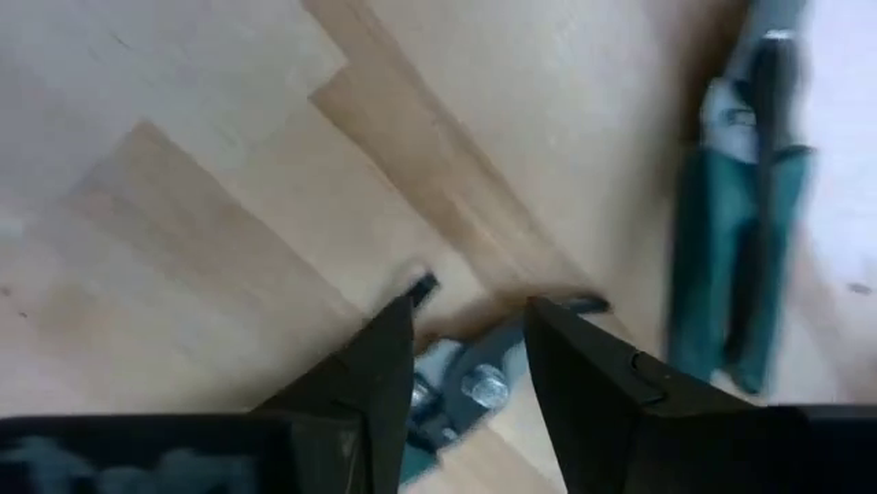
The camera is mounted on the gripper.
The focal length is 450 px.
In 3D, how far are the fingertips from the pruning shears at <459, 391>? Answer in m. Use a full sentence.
The gap between the jaw tips and the pruning shears at <459, 391> is about 0.044m.
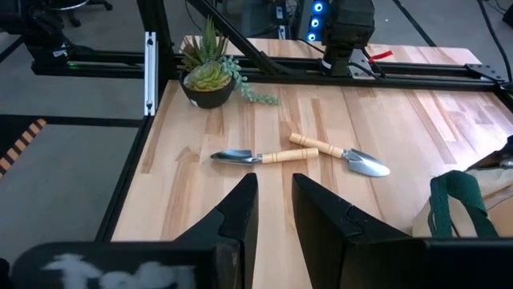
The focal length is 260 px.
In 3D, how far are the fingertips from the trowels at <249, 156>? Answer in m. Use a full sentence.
The gap between the jaw tips and the trowels at <249, 156> is about 0.313m.
